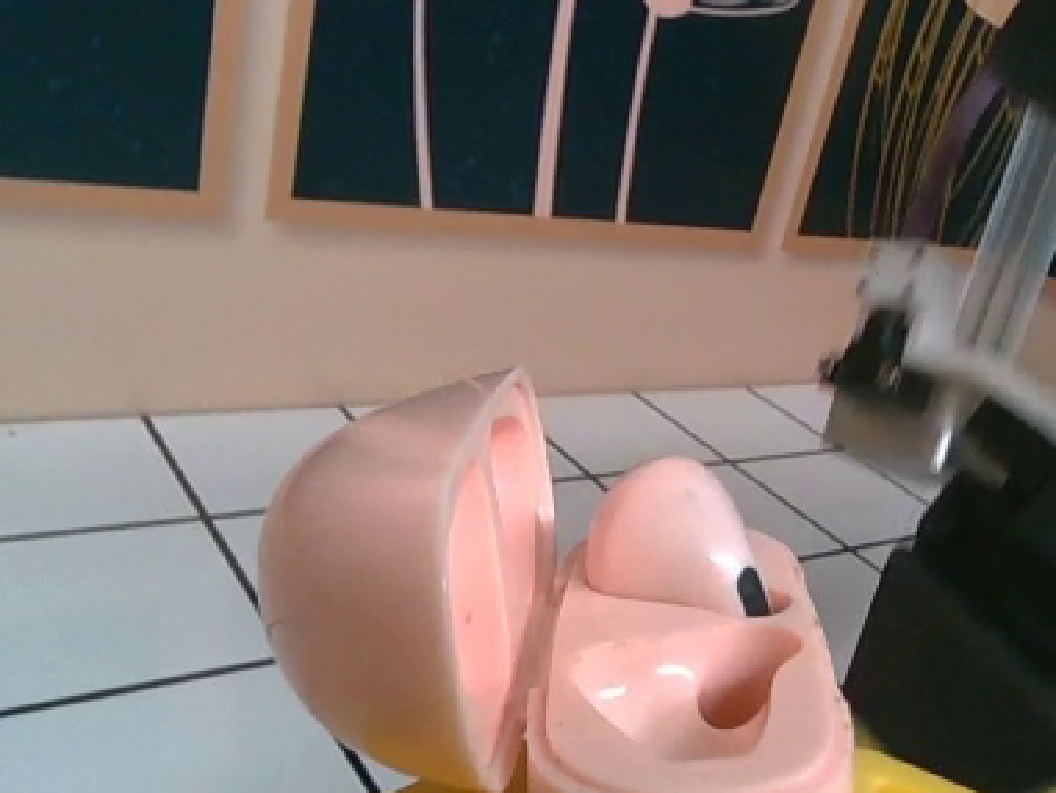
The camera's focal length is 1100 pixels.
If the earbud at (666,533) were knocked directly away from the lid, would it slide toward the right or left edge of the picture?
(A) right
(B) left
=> (A) right
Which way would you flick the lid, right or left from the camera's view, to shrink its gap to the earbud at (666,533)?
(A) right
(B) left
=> (A) right
